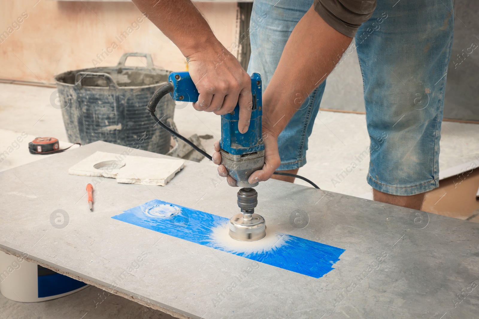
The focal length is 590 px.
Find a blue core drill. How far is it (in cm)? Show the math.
Pixel: (231, 150)
Opposite edges: (186, 71), (265, 234)
Size in the image = sqrt((265 - 186)^2 + (234 - 71)^2) = 181 px
Actual size: about 31.0 cm
Distance = focal length * actual size / size in the image = 590 * 31.0 / 181 = 101.0 cm
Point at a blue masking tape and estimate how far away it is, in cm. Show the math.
Pixel: (221, 239)
Opposite edges: (113, 216), (334, 262)
Size in the image = sqrt((334 - 113)^2 + (262 - 216)^2) = 226 px
Actual size: about 40.5 cm
Distance = focal length * actual size / size in the image = 590 * 40.5 / 226 = 105.7 cm
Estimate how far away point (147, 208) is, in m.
1.163
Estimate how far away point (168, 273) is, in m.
0.962
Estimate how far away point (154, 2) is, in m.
0.952
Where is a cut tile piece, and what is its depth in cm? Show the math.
Pixel: (128, 168)
Opposite edges: (71, 167), (179, 170)
Size in the image = sqrt((179 - 71)^2 + (170 - 167)^2) = 108 px
Actual size: about 24.1 cm
Distance = focal length * actual size / size in the image = 590 * 24.1 / 108 = 131.7 cm
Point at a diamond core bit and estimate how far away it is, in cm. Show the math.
Pixel: (247, 218)
Opposite edges: (247, 188), (247, 241)
Size in the image = 241 - 188 = 53 px
Actual size: about 9.5 cm
Distance = focal length * actual size / size in the image = 590 * 9.5 / 53 = 105.8 cm
